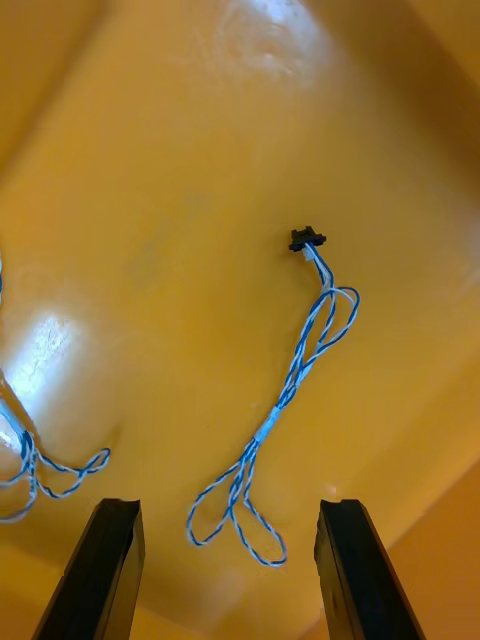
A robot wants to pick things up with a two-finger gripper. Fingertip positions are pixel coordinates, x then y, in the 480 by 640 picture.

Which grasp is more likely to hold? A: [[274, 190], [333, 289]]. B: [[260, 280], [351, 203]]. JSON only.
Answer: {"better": "B", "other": "slips"}

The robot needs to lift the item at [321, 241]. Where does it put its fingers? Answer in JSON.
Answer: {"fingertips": [[262, 289], [355, 200]]}

